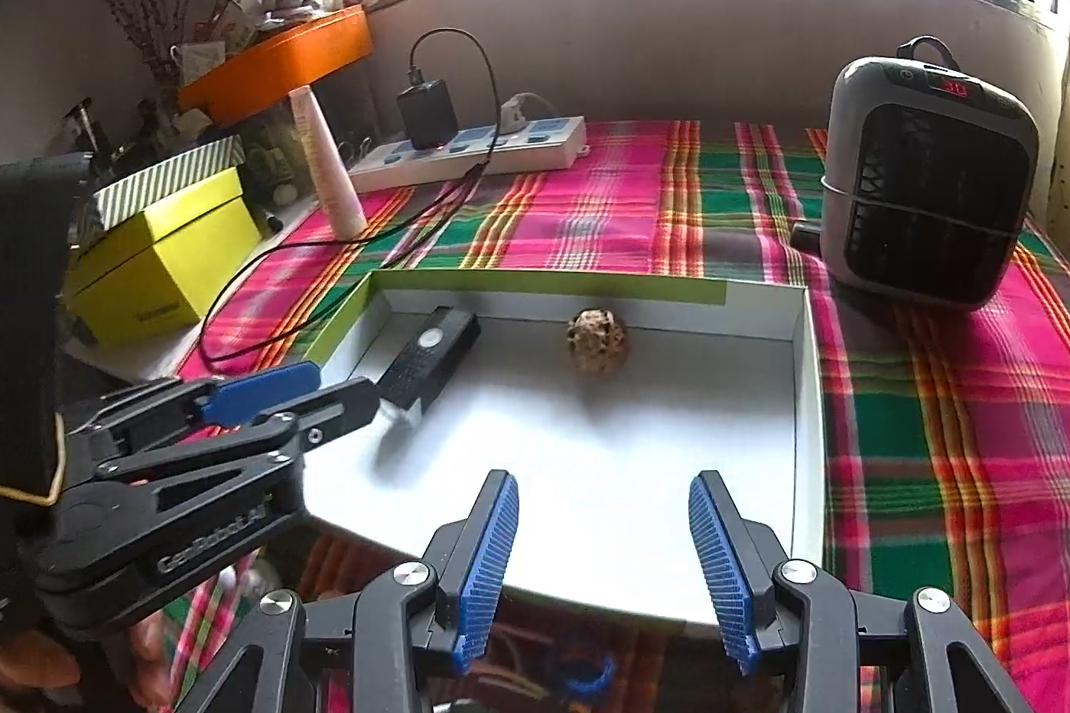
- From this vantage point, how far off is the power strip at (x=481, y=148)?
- 15.5in
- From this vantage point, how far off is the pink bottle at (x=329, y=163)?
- 12.5in
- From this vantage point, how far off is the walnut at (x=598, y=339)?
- 8.0in
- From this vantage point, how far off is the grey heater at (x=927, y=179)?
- 6.7in
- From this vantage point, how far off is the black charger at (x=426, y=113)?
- 15.4in
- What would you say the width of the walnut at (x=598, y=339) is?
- 1.1in
